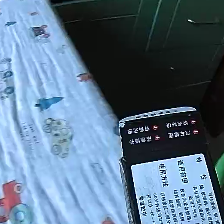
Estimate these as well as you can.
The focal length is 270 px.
far object the surface at (2,149) vs the surface at (217,207) = the surface at (2,149)
Euclidean the surface at (217,207)–the surface at (155,37) = 0.76 meters
the surface at (2,149) / the surface at (92,154) distance = 0.09 meters
the surface at (92,154) distance to camera = 0.25 meters
sensor-to-surface at (209,69) distance = 1.05 meters
estimated depth of the surface at (155,37) = 0.81 meters
estimated 3D distance, the surface at (15,99) to the surface at (219,145) = 1.17 meters
